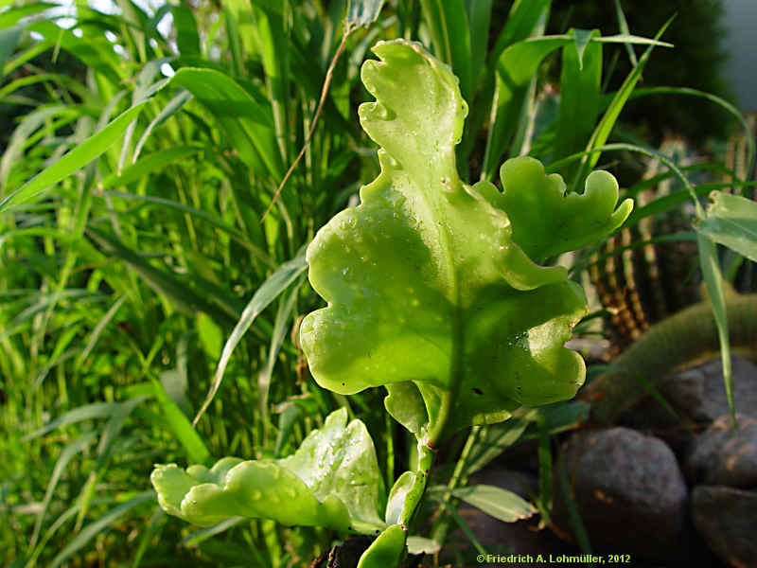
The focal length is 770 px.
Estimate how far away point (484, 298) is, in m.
0.290
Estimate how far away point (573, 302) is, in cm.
27.7
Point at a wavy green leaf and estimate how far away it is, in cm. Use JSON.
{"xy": [448, 264], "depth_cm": 28.6}
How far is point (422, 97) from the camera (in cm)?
27.5
